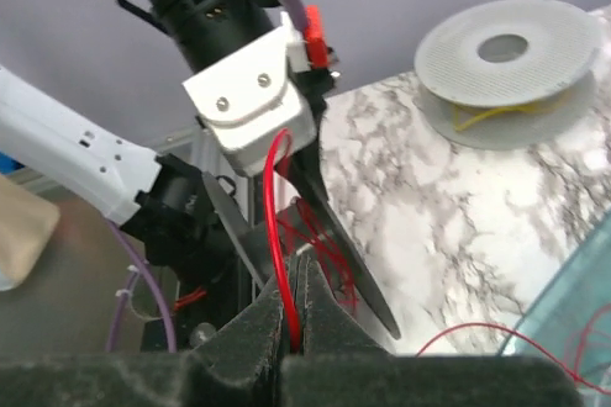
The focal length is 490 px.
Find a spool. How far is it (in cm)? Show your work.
Pixel: (505, 75)
Edge pixels: (416, 73), (591, 73)
Apparent size = 591 - 416 = 175 px
Real size: about 18.3 cm
Distance = focal length * real size / apparent size = 490 * 18.3 / 175 = 51.2 cm
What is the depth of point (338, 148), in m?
0.629
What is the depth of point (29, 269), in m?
0.648
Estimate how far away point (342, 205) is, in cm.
56.6
